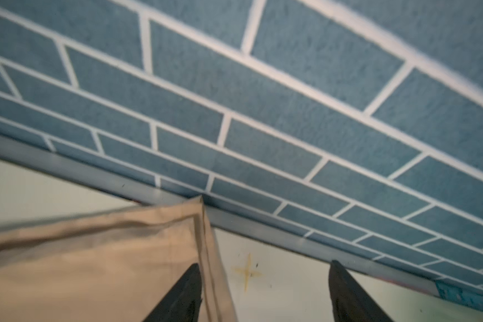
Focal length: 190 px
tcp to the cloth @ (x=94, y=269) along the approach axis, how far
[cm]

4.7 cm

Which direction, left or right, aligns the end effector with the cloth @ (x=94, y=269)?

Left

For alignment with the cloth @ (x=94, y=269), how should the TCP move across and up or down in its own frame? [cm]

Left by 14.4 cm and down by 6.4 cm

